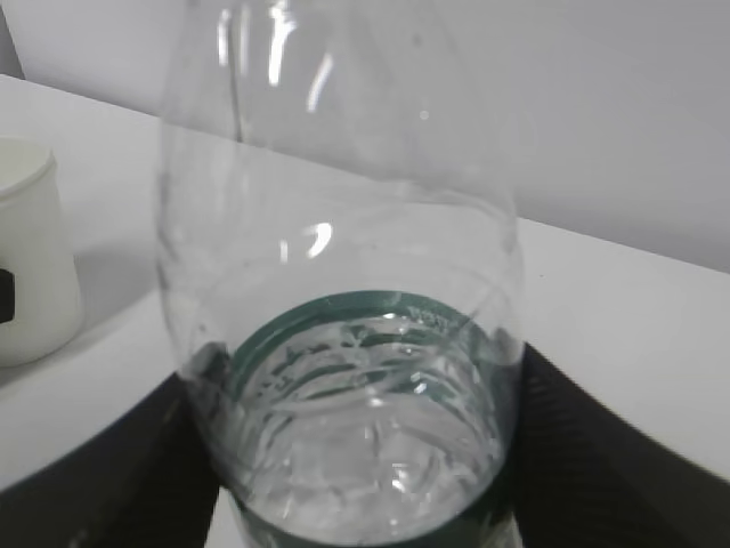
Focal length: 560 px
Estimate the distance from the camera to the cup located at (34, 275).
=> 0.246 metres
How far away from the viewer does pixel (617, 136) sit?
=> 0.330 metres
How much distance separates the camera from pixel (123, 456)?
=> 0.076 metres
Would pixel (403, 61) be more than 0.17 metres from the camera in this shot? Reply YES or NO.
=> YES
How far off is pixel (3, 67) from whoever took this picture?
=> 0.679 metres
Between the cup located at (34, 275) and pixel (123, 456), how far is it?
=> 0.204 metres
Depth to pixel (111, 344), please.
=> 0.275 metres
